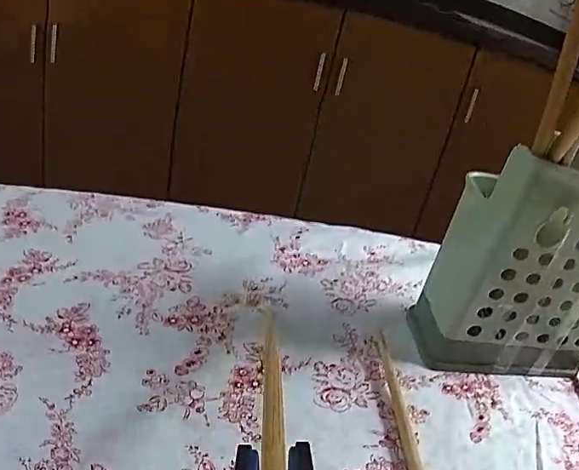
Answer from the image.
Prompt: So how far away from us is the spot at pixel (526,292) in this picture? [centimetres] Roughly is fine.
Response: 27 cm

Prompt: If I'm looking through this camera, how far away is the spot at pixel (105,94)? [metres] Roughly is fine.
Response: 1.32 m

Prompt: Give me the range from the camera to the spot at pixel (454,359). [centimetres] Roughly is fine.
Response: 30 cm

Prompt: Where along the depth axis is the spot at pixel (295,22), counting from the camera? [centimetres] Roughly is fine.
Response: 127 cm

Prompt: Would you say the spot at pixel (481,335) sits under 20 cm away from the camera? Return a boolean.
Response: False

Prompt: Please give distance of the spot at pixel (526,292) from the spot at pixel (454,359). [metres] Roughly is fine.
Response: 0.06 m

